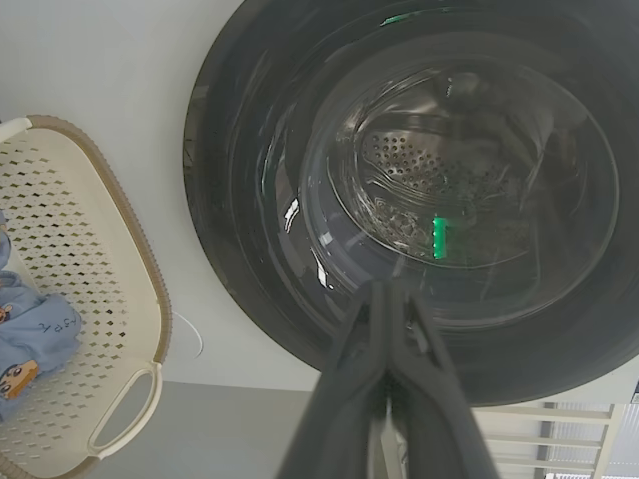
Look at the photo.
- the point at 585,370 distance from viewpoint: 0.476 m
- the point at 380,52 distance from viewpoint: 0.377 m
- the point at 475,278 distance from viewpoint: 0.520 m
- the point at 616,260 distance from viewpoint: 0.428 m
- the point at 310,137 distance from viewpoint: 0.441 m
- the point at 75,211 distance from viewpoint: 0.513 m
